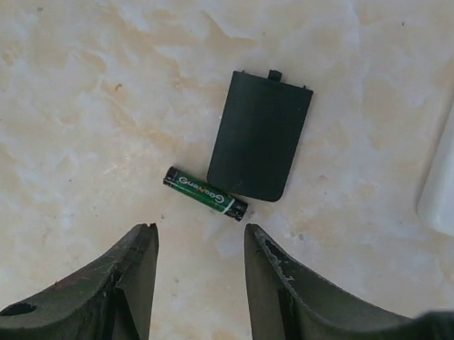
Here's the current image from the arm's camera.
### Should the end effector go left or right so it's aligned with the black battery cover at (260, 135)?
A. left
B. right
B

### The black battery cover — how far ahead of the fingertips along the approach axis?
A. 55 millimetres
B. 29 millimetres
A

